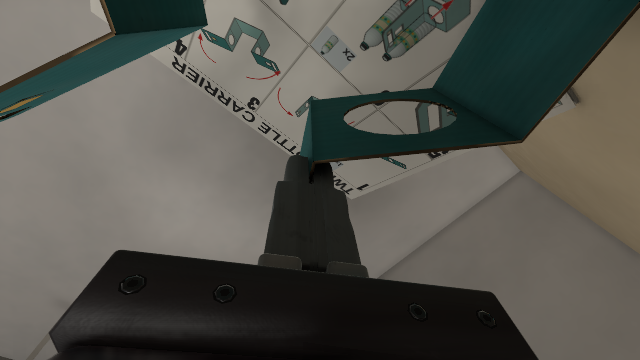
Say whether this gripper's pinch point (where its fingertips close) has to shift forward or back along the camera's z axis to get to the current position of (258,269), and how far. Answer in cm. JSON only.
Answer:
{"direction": "back", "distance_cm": 8.9}

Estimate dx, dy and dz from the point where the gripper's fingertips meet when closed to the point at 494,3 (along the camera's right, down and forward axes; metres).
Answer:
(0.119, -0.112, 0.022)

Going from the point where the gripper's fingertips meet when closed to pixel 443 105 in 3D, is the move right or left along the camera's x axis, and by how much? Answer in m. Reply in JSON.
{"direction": "right", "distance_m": 0.087}

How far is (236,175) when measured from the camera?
0.777m

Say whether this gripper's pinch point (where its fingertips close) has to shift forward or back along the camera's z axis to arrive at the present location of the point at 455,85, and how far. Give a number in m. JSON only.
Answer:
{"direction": "forward", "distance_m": 0.032}

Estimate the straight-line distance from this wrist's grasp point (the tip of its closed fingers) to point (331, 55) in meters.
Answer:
0.175

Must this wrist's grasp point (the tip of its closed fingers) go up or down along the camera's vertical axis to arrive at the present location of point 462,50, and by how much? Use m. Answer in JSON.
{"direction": "up", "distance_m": 0.090}

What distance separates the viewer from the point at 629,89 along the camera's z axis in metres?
0.185

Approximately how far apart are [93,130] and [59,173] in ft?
0.602

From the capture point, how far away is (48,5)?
560mm

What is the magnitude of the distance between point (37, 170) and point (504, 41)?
3.435 ft

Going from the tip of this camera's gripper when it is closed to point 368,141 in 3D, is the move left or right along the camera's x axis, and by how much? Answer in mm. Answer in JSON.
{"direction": "right", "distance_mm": 32}

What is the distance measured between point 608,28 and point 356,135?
0.345 ft

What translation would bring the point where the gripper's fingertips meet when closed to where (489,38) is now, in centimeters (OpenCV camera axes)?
(11.2, -8.6, 1.5)

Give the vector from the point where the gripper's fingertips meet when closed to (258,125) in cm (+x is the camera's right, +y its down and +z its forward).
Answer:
(-7.9, -7.7, 23.5)

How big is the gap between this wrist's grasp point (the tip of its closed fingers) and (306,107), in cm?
20.4

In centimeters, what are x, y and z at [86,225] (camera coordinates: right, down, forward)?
(-71.4, 13.9, 84.0)

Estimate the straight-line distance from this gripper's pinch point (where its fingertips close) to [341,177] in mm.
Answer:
277

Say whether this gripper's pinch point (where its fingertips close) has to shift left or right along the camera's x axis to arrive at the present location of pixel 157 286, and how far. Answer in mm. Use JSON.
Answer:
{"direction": "left", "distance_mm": 25}

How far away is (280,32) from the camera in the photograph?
0.271 metres
